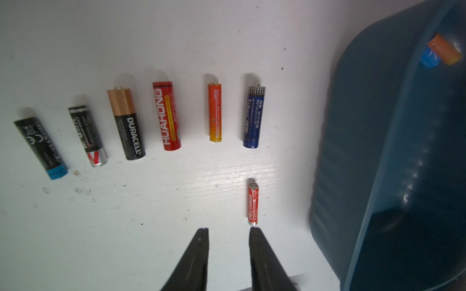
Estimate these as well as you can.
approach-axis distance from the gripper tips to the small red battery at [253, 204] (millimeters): 56
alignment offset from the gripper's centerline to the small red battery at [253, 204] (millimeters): right by 22; down by 35
